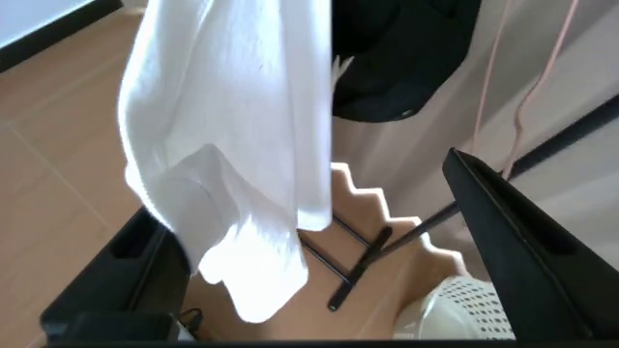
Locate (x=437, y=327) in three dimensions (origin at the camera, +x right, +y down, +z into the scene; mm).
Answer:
(488, 569, 1174)

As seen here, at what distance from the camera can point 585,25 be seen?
0.52m

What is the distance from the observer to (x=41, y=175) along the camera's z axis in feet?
4.18

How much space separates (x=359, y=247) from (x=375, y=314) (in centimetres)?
25.9

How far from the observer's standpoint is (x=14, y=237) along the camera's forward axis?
1.16 metres

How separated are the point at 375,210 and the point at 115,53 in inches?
59.89

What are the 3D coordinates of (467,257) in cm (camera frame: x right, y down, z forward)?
(66.6, 34.2, 130.5)

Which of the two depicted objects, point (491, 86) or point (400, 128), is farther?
point (400, 128)

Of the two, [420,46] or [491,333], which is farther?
[491,333]

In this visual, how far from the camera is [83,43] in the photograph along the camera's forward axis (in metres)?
1.61

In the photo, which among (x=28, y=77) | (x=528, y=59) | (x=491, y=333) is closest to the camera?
(x=528, y=59)

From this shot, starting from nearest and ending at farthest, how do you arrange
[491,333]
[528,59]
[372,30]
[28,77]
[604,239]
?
[372,30] → [528,59] → [604,239] → [491,333] → [28,77]

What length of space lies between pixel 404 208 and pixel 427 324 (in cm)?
44.9

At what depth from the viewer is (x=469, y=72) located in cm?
75.6

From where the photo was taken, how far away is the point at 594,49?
54.1 cm

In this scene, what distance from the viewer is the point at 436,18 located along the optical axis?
1.582 feet

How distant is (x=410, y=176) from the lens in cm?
118.1

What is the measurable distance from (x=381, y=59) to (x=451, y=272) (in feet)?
3.57

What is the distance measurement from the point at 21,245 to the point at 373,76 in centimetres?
138.0

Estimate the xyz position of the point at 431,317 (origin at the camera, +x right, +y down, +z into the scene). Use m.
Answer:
(0.469, 0.535, 1.181)

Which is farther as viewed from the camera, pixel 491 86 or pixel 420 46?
pixel 491 86

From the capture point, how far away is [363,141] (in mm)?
1190

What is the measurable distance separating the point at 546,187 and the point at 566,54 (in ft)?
1.20
